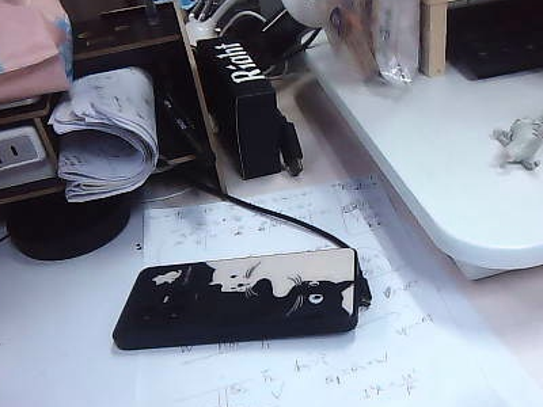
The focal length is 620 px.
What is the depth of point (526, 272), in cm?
44.5
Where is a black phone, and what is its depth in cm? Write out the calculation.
Location: (288, 295)
Endpoints: (123, 311), (358, 288)
Apparent size = √((358 − 123)² + (311 − 288)²) = 236 px
Real size ≈ 16.5 cm
Distance from the camera = focal length × real size / apparent size = 620 × 16.5 / 236 = 43.3 cm
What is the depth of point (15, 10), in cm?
45.6
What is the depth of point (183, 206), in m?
0.551
